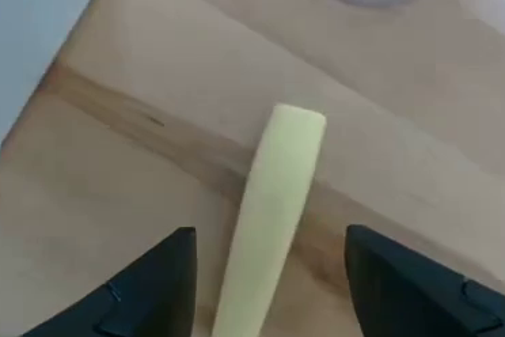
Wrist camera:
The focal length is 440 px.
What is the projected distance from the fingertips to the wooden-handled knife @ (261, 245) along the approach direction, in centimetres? 2.8 centimetres.
